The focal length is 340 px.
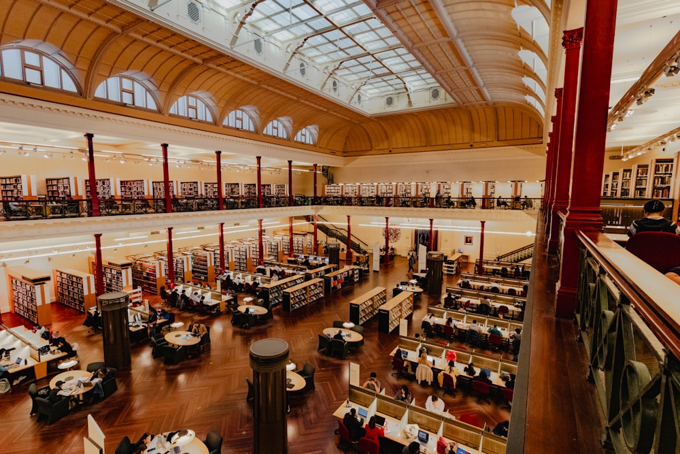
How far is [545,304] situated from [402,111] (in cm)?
1690

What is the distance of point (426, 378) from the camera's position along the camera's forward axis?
7.70m

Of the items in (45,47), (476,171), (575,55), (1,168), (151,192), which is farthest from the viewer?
(476,171)

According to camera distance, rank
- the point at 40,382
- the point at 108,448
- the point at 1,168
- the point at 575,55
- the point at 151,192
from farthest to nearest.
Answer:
1. the point at 151,192
2. the point at 1,168
3. the point at 40,382
4. the point at 108,448
5. the point at 575,55

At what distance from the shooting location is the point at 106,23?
9.37 meters

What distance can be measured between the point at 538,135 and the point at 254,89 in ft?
48.4

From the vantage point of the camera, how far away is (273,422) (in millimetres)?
5664

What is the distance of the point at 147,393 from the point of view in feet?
24.7

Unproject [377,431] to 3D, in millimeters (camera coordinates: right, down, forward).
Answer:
(634, 3502, 5770)

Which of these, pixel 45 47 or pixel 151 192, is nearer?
pixel 45 47

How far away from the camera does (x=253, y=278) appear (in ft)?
49.5

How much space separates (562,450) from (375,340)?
31.0 ft

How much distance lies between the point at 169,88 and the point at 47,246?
7570mm

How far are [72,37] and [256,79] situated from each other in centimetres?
599

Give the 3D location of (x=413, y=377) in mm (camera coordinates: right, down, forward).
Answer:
(1758, 3614, 8109)

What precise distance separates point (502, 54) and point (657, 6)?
641 cm

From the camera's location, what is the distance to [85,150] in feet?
41.1

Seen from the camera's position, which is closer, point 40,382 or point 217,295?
point 40,382

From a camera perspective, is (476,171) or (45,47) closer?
(45,47)

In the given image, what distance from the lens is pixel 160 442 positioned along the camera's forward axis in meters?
5.47

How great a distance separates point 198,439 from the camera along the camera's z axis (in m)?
5.80

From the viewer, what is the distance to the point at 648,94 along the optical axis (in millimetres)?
4012

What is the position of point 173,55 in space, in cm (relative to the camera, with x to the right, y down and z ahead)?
(-574, -590, 1160)
